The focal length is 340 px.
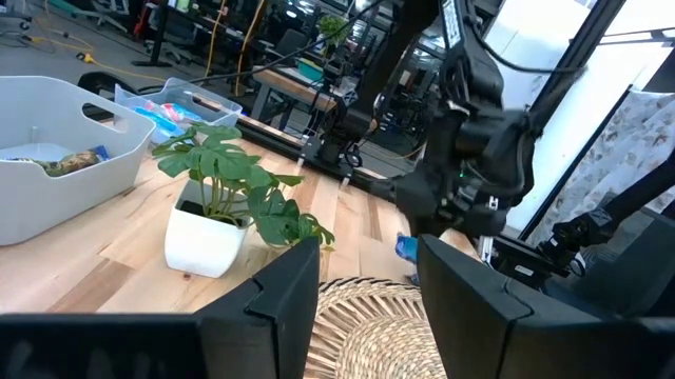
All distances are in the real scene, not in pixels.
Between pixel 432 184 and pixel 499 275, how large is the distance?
1.141 ft

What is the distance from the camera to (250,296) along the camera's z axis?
0.066m

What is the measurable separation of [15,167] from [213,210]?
0.451 feet

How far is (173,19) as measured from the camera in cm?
349.3

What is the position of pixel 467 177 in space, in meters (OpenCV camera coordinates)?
(0.149, -0.018, 0.399)

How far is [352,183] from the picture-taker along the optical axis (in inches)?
30.84

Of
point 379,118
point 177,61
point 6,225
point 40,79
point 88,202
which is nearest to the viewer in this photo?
point 6,225

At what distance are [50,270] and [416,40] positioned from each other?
61.7 centimetres

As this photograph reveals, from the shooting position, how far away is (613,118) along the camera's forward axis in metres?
3.031

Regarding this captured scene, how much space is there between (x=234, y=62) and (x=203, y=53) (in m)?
0.365

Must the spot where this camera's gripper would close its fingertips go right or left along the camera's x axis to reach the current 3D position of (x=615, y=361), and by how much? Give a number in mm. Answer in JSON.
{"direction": "right", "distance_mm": 21}

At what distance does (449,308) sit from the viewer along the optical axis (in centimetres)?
8.1

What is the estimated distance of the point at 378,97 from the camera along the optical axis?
2.211 ft

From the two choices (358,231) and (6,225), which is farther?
(358,231)

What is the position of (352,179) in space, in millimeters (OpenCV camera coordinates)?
(29, -29, 779)

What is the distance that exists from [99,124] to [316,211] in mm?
328

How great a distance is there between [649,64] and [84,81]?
14.855 ft

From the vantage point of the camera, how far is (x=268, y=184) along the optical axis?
0.928 feet

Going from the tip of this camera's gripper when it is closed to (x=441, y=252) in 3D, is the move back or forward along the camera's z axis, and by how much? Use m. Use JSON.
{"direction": "back", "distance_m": 0.019}

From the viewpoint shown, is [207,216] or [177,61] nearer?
[207,216]

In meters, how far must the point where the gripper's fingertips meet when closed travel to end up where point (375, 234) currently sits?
0.497

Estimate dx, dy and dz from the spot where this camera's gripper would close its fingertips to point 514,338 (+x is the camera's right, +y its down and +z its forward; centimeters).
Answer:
(1.9, 0.5, -5.3)

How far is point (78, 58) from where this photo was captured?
10.210 feet

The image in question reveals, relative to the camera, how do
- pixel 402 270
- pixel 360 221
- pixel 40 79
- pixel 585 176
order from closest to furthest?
pixel 40 79, pixel 402 270, pixel 360 221, pixel 585 176

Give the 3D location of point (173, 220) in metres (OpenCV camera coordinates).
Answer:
(-0.144, 0.024, 0.294)

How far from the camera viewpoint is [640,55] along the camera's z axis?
3360 millimetres

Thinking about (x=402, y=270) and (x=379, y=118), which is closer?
(x=402, y=270)
